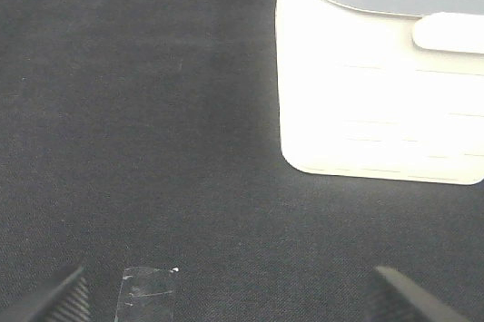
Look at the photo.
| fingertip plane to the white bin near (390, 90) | 28 cm |
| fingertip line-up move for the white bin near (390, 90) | right by 14 cm, up by 1 cm |
